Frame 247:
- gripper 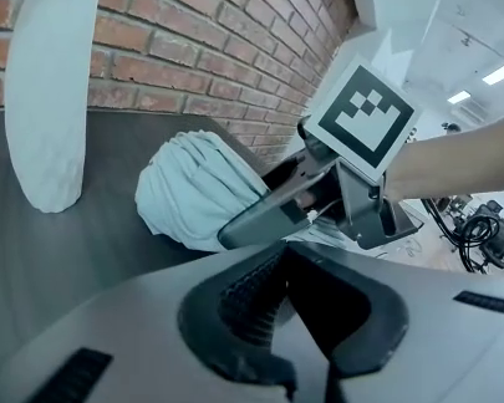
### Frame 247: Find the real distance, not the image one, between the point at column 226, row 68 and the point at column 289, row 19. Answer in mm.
275 millimeters

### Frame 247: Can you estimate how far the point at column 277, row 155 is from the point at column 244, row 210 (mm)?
916 millimeters

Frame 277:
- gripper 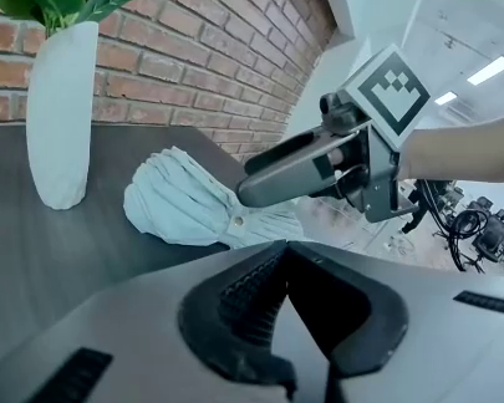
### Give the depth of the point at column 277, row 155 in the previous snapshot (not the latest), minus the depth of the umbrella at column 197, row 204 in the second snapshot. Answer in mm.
812 millimeters

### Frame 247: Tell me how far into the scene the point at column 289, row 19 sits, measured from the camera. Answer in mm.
393 millimeters

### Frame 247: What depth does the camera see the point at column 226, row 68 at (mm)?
416 millimeters

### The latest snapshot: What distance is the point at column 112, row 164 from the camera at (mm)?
289 millimeters

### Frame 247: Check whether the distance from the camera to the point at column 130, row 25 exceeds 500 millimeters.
no

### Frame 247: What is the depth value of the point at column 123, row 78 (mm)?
282 millimeters

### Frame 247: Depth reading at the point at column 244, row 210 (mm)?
160 millimeters

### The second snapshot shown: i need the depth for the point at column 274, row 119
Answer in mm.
865 millimeters

